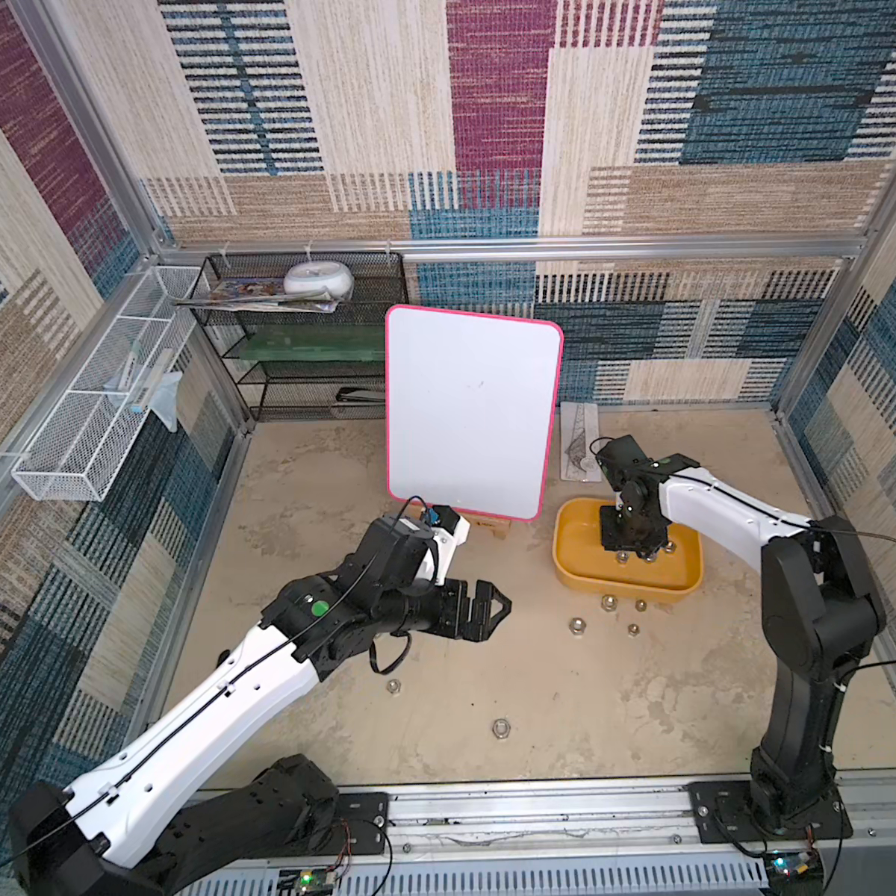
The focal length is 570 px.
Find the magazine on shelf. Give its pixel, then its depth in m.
(252, 295), 0.933 m
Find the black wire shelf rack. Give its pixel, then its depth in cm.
(302, 333), 108.4 cm
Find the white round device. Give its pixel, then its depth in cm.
(328, 278), 90.3 cm
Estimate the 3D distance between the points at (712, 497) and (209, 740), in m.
0.532
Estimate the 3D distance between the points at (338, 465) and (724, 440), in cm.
80.4
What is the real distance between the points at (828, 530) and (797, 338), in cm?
74.6
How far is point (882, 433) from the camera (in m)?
0.961
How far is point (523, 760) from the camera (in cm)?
80.2
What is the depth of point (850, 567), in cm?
53.0
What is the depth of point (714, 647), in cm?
90.2
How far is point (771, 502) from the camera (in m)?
1.078
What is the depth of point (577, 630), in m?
0.915
